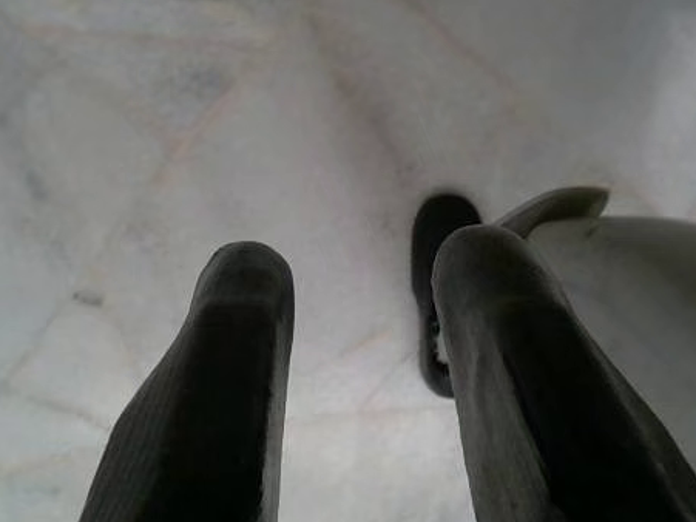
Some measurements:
### In this picture, how far from the camera is the pale tiled floor at (56, 102), in centimeters? Answer in a sentence.
Measured from the camera, the pale tiled floor at (56, 102) is 61.5 centimetres away.

### What is the depth value of the spot at pixel (320, 173), in centimeters? Answer in a sentence.
As far as I can tell, the spot at pixel (320, 173) is 61.1 centimetres from the camera.

### The spot at pixel (67, 272): less than 29 centimetres from camera? Reply YES or NO.
NO

### distance from camera to the spot at pixel (224, 169), in centimeters? Answer in a sentence.
The camera's distance to the spot at pixel (224, 169) comes out to 61.4 centimetres.

### Check whether the distance from the camera to the spot at pixel (50, 393) exceeds 100 centimetres. Reply YES or NO.
NO

### The spot at pixel (371, 0) — depth, in centimeters? Answer in a sentence.
In camera coordinates, the spot at pixel (371, 0) has a depth of 59.1 centimetres.

### Distance from the spot at pixel (224, 169) to the pale tiled floor at (56, 102), in centimeters? Answer in a sentence.
The segment joining the pale tiled floor at (56, 102) and the spot at pixel (224, 169) has a length of 18.5 centimetres.

